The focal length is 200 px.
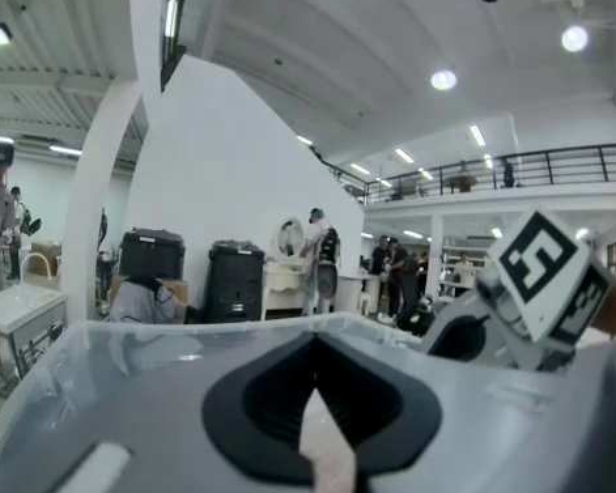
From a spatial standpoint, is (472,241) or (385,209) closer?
(385,209)

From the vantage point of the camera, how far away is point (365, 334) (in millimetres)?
481

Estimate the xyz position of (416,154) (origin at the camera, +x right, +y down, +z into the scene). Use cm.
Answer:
(457.1, -381.8, 714.7)

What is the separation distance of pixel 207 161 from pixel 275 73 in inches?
185.65

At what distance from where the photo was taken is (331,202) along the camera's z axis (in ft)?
11.916

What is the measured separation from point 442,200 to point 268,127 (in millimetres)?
4316

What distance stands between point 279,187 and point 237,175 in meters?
0.672

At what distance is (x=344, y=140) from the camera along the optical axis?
7.396 m

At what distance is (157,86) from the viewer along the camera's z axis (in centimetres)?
147.2

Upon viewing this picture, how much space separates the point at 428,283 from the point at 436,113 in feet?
16.812

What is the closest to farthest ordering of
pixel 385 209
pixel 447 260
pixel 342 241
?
pixel 342 241 → pixel 447 260 → pixel 385 209

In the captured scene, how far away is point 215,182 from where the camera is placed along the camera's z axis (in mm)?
2334

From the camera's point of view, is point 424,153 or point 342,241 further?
point 424,153

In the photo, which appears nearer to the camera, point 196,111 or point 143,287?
point 143,287

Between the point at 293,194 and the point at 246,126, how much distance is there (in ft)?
4.156

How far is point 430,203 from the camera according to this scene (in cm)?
448.3

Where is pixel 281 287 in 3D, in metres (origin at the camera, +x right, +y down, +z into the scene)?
(-0.348, 0.543, 2.585)

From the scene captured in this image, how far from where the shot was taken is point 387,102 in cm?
517.1

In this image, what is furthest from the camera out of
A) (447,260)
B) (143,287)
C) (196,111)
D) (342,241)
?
(447,260)

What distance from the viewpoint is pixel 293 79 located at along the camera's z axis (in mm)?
4795

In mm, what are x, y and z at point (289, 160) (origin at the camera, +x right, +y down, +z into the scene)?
(-299, -1403, 3012)

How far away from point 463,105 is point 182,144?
7.134 metres

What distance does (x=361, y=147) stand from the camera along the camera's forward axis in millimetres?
6938
